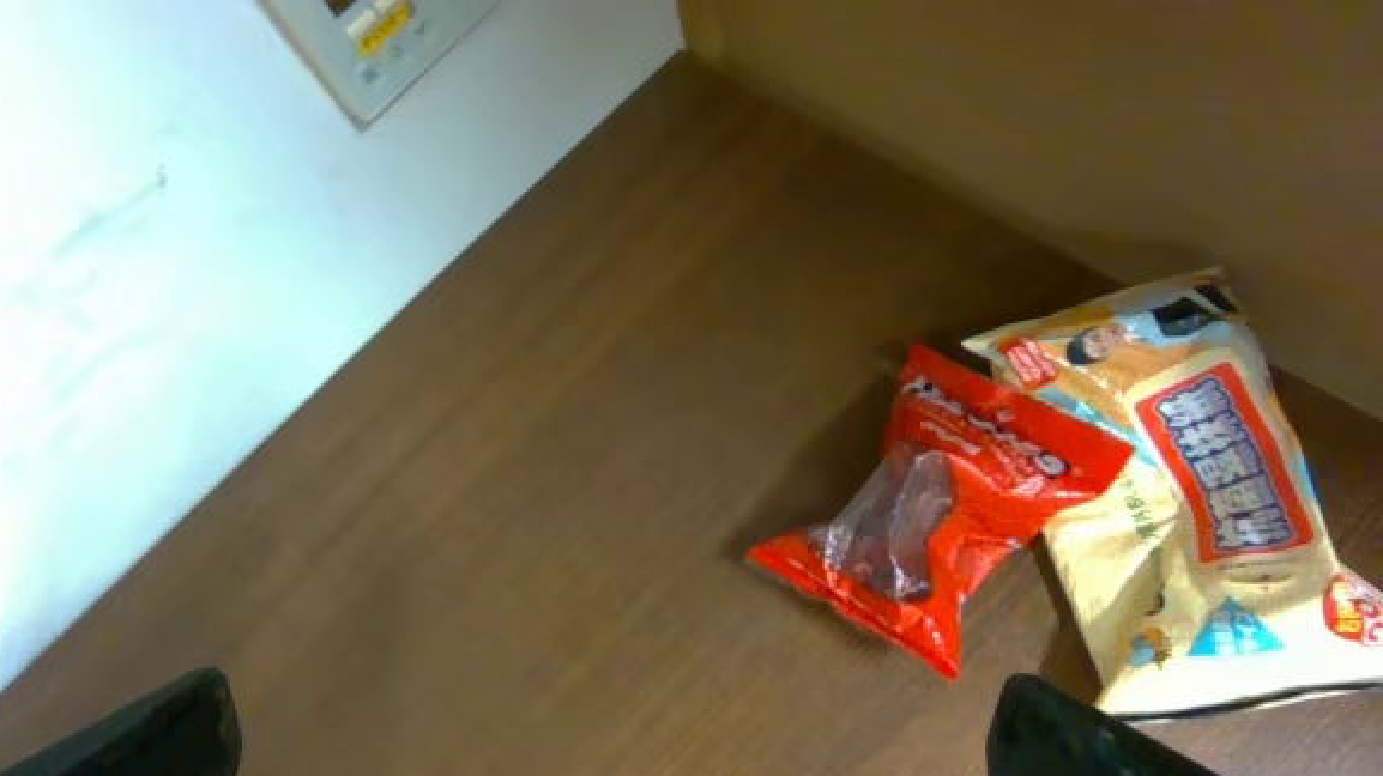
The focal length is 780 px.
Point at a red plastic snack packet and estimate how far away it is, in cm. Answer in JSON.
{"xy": [1034, 463], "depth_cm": 35.6}
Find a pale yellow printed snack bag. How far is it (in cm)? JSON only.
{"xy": [1230, 621], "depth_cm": 31.4}
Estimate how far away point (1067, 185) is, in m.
0.411
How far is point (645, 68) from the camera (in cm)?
58.4
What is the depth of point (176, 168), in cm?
40.3
